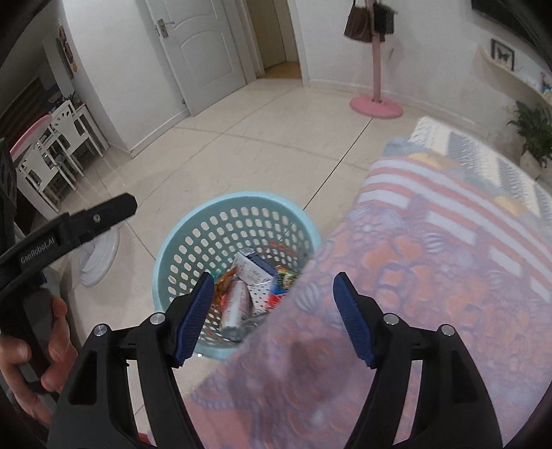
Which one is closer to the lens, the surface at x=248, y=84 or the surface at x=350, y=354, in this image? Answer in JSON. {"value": "surface at x=350, y=354"}
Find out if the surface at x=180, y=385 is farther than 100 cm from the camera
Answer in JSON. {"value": false}
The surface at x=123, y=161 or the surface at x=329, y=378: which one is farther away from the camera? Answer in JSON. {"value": "surface at x=123, y=161"}
